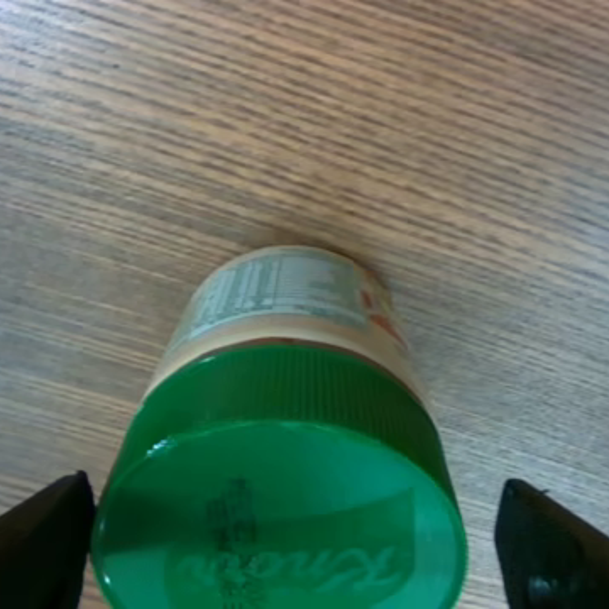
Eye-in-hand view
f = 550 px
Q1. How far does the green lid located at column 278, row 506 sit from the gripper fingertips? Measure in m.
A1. 0.009 m

